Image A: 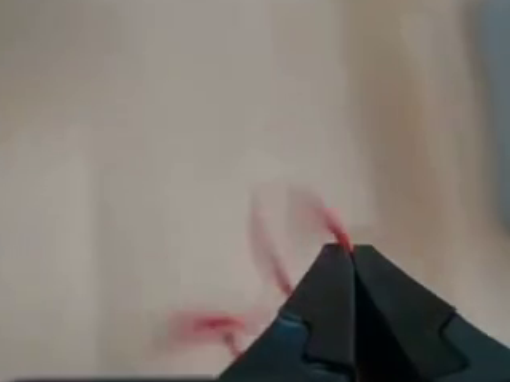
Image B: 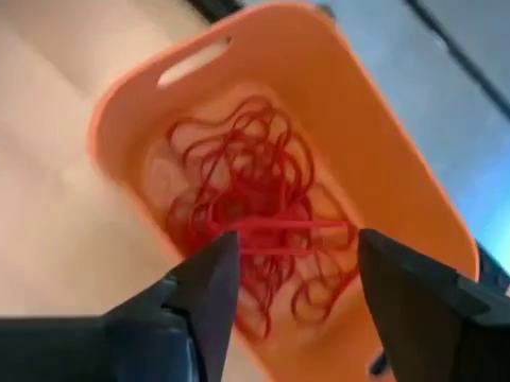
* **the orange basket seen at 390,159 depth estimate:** 0.216 m
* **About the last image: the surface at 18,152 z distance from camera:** 0.209 m
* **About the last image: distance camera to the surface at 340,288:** 0.256 m
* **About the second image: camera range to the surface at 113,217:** 0.220 m
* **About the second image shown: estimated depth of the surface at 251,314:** 0.238 m
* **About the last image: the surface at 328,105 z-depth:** 0.227 m
